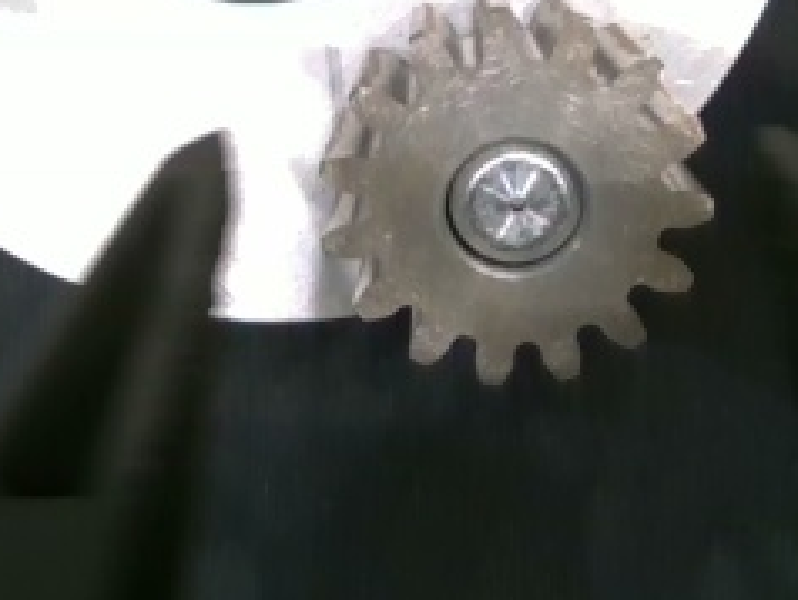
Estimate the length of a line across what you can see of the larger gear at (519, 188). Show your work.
True size ≈ 3.8 cm
Endpoints: (338, 131), (664, 234)
Size in the image = √((664 - 338)² + (234 - 131)²) = 342 px
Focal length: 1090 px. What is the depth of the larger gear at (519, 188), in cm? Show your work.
Distance from the camera = focal length × true size / size in the image = 1090 × 3.8 / 342 = 12.1 cm
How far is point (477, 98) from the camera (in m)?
0.116
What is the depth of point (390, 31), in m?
0.136
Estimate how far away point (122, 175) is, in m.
0.145
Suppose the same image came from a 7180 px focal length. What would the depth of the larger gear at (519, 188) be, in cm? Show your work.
Distance from the camera = focal length × true size / size in the image = 7180 × 3.8 / 342 = 79.8 cm
